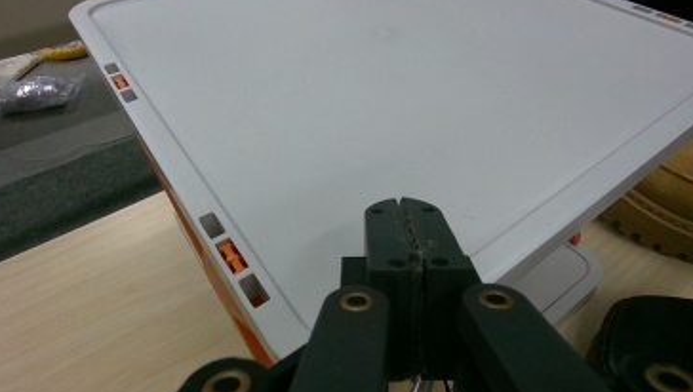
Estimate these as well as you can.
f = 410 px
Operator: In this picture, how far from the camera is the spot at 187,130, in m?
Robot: 0.156 m.
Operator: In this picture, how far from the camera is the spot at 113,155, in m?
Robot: 1.393 m.
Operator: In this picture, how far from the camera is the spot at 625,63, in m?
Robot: 0.172 m.
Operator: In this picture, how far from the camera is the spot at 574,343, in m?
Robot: 0.262 m.
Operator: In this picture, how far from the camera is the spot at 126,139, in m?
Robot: 1.443 m.
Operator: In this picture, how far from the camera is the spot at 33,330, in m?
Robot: 0.289 m.
